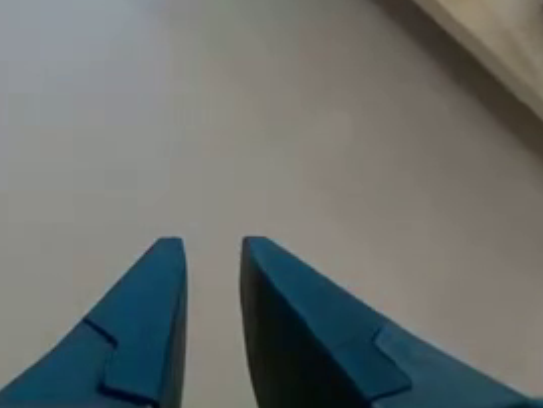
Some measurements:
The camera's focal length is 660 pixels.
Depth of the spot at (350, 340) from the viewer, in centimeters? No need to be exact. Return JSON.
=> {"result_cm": 7}
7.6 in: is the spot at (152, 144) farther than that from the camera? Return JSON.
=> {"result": true}
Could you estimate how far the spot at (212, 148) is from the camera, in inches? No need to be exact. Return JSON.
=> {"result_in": 14}
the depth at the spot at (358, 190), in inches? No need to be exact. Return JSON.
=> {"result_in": 14}
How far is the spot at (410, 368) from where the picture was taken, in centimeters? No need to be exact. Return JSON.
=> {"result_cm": 7}
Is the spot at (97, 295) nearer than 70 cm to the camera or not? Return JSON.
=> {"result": true}
